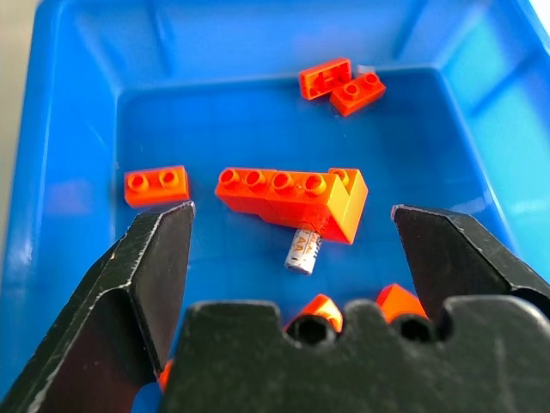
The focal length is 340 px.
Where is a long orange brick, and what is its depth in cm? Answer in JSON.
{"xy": [287, 193], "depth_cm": 14.9}
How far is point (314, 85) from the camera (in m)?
0.203
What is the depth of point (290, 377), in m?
0.044
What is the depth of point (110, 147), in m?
0.181
